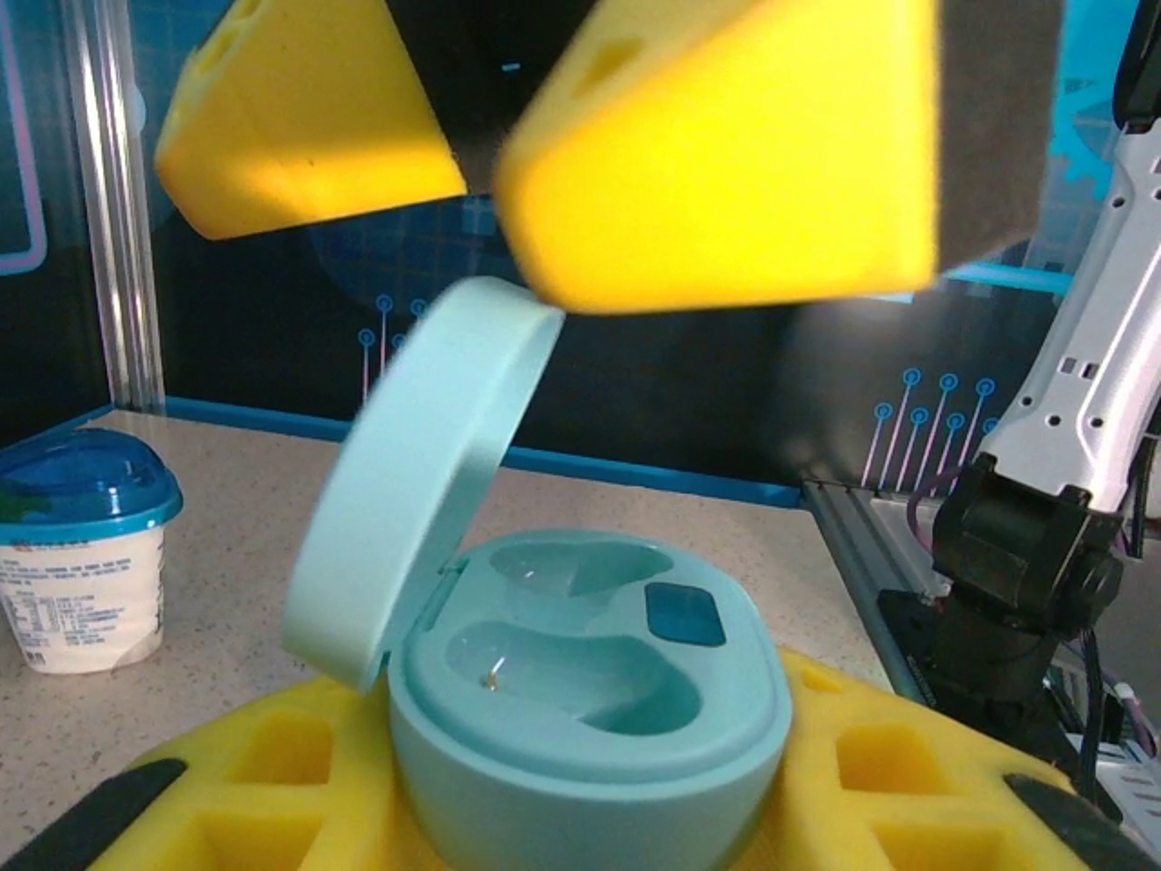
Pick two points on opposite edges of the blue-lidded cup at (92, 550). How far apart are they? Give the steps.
Actual span ≈ 13.2 cm
Edge pixels: (92, 429), (92, 672)
Span in the image = 672 - 429 = 243 px
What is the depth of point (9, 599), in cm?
35.0
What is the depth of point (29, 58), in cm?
60.4
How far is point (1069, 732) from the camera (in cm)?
42.8
